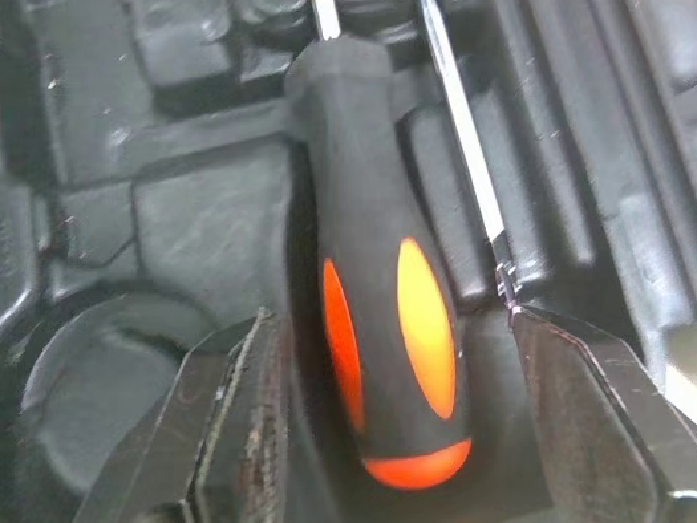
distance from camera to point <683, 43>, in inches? Around 4.2 inches.
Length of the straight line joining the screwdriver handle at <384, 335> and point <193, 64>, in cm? Around 7.9 centimetres.
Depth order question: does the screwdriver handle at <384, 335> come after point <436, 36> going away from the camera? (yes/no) No.
